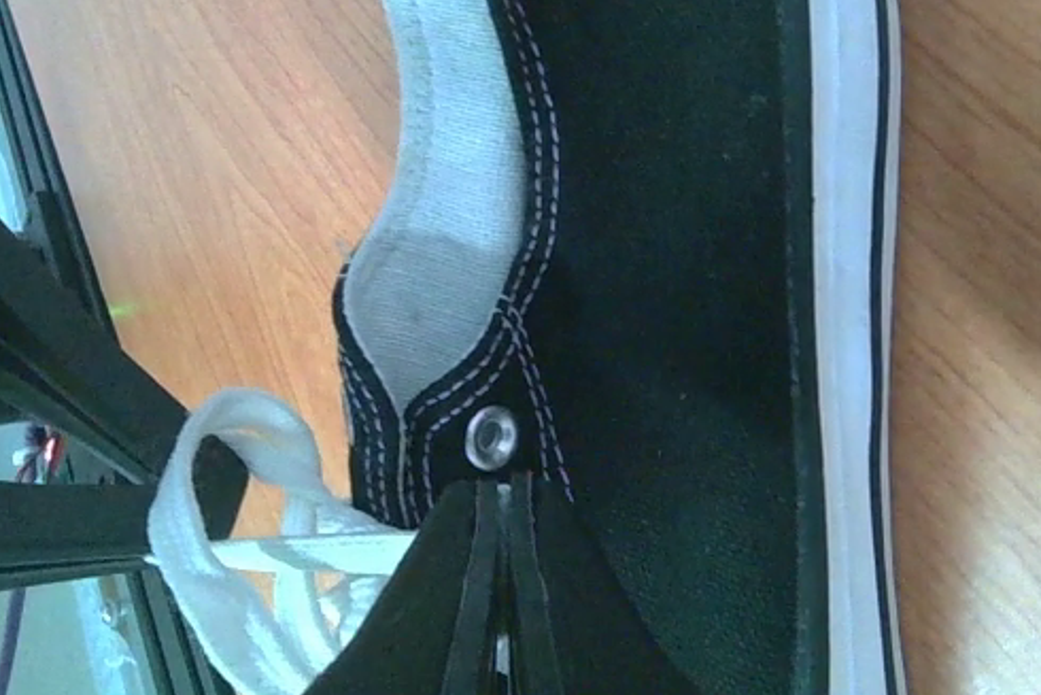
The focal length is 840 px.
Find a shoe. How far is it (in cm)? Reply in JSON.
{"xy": [612, 292], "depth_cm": 12.3}
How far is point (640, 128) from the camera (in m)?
0.12
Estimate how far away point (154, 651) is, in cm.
34.8
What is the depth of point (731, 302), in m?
0.11
